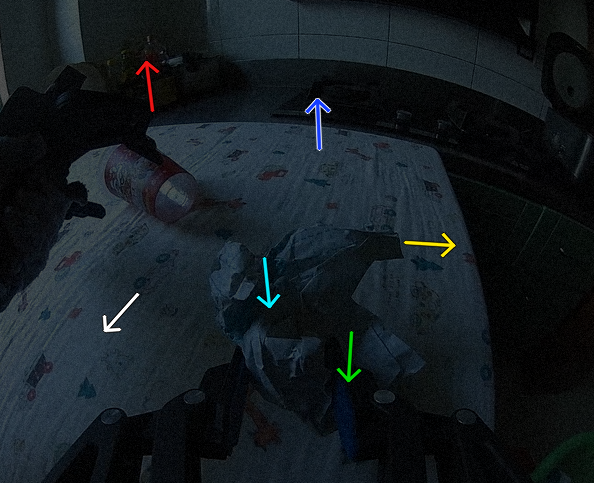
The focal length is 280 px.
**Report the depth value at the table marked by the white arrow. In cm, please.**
~17.3 centimeters

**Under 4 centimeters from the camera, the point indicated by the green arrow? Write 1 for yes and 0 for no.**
0

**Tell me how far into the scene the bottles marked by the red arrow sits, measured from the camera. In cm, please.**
~69.3 centimeters

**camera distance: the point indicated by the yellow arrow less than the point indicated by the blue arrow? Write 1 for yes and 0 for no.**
1

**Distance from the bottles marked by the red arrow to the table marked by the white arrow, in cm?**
~92.2 centimeters

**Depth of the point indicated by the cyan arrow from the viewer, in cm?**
~10.4 centimeters

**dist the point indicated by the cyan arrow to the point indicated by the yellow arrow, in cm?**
~22.7 centimeters

